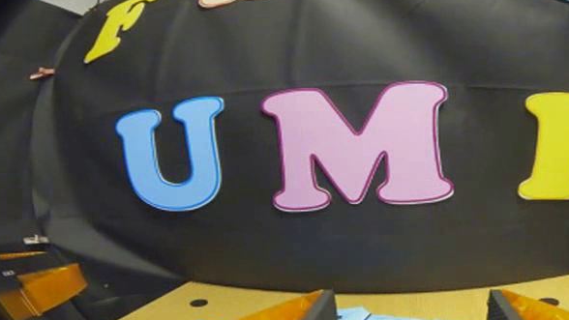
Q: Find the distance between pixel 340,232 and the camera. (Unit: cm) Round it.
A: 62
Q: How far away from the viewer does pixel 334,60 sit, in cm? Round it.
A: 56
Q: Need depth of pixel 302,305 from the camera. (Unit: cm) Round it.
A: 13
